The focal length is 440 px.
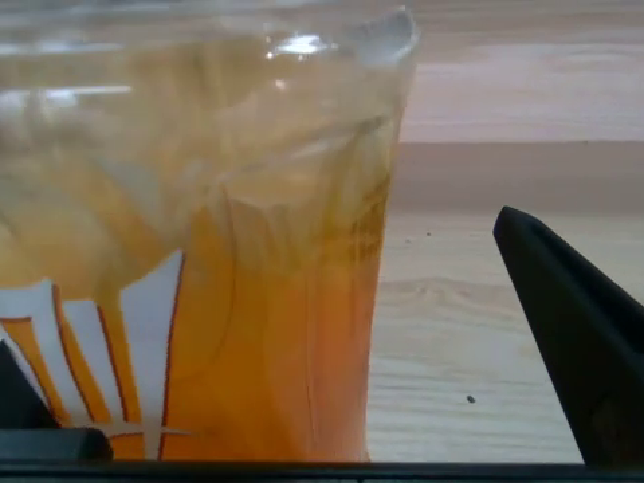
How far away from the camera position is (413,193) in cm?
29.4

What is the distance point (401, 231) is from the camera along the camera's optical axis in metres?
0.26

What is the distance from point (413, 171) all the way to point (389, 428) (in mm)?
205

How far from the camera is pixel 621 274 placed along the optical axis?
227 mm

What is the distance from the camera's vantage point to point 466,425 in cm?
16.1

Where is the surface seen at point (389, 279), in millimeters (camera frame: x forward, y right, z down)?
(226, 34, 20)

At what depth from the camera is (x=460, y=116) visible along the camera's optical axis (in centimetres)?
39.0

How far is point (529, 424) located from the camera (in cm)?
16.1

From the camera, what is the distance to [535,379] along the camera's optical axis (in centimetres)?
17.6

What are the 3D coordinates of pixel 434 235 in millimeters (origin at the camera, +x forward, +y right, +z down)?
(255, 63, -3)

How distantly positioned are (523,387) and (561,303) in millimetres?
95

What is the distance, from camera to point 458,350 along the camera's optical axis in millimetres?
188

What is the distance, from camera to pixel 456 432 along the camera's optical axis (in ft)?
0.52

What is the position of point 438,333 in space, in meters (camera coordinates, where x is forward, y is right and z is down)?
(0.196, 0.051, 0.040)
